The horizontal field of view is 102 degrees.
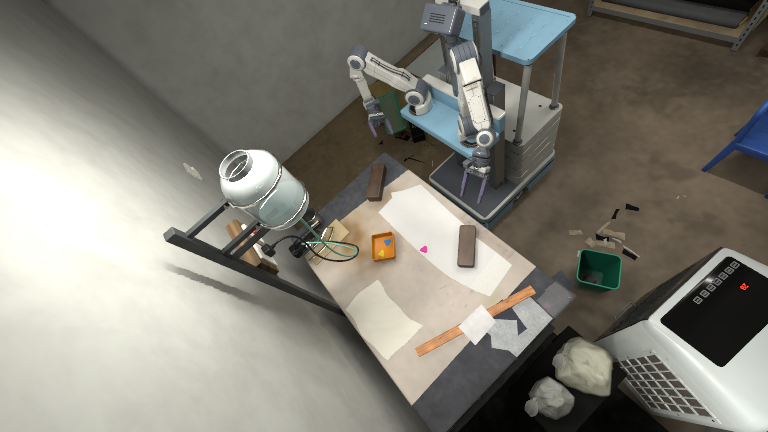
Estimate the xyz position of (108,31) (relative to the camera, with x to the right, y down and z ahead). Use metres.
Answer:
(-1.671, -1.119, 1.894)

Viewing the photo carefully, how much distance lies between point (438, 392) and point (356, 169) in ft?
6.777

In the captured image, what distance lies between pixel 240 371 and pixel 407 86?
1.361m

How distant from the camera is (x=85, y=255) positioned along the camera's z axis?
0.570 metres

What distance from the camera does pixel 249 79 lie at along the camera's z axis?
100.31 inches

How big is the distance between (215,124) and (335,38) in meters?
1.287

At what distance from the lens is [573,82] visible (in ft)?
8.310

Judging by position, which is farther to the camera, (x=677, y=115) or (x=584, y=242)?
(x=677, y=115)

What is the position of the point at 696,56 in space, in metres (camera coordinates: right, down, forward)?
(2.297, -1.172, 2.294)

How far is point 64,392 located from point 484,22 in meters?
1.448

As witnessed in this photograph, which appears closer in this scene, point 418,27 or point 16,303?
point 16,303

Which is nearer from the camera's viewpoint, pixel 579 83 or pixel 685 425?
pixel 685 425

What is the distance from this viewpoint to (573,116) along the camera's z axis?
94.22 inches

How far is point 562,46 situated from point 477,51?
0.616m

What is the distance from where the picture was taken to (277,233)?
2020mm

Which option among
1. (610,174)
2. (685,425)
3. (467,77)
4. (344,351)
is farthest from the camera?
(610,174)

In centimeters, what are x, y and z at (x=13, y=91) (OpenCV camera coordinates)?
(-93.5, -31.4, 78.8)

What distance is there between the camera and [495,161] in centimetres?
180.9

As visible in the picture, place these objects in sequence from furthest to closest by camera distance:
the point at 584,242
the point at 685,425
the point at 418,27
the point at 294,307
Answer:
1. the point at 418,27
2. the point at 584,242
3. the point at 685,425
4. the point at 294,307

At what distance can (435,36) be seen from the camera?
11.020ft

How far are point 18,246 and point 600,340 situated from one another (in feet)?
6.720

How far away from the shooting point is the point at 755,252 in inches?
65.95

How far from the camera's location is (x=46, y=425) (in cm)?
34.1
